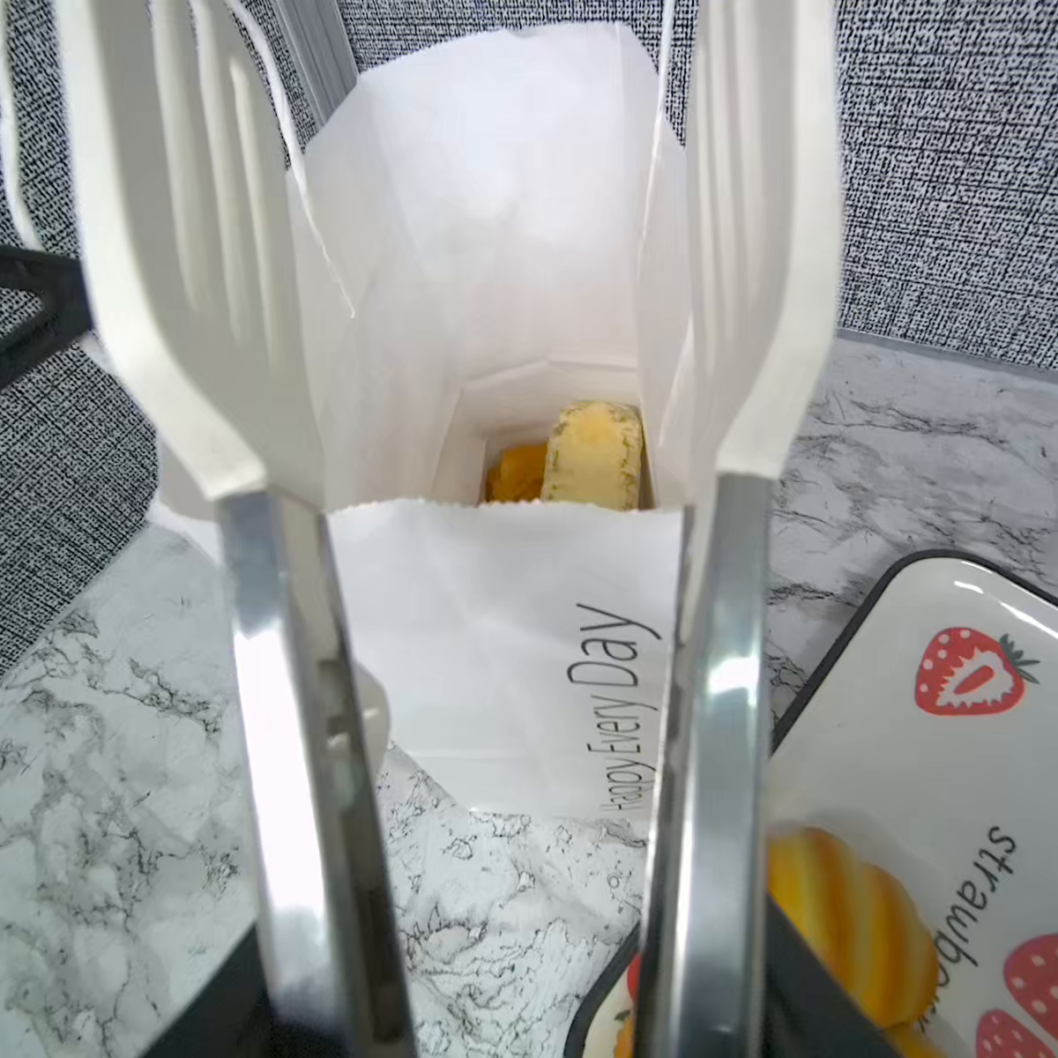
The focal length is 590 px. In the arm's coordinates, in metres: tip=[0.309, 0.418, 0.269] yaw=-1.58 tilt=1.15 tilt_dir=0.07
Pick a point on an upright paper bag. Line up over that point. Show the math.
Upright paper bag: pixel (493, 659)
Spot straight below the gripper: (609, 958)
Gap right in the picture: about -0.016 m
Gap up in the picture: about 0.053 m
Picture right, in the arm's axes = (cos(yaw), sin(yaw)) = (cos(-1.58), sin(-1.58)) = (-0.009, -1.000)
Picture up, in the arm's axes = (-sin(yaw), cos(yaw)) = (1.000, -0.009)
Move = gap right * picture right + gap up * picture up = -0.016 * (-0.009, -1.000) + 0.053 * (1.000, -0.009) = (0.053, 0.016) m
Goal = tip + move = (0.309, 0.418) + (0.053, 0.016) = (0.362, 0.434) m
Distance to move = sqrt(0.053^2 + 0.016^2) = 0.055 m
Lined up already (within 0.02 m)? 0.055 >= 0.02, so no
